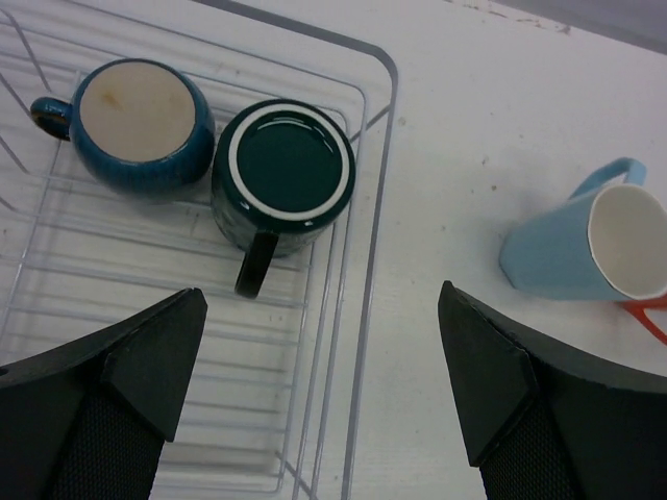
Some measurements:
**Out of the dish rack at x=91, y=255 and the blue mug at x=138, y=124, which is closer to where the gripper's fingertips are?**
the blue mug

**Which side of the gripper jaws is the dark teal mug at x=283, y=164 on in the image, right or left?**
left

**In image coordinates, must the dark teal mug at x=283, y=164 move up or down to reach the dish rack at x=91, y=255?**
down

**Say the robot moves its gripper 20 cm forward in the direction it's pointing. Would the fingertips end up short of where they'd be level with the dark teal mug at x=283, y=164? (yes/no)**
no

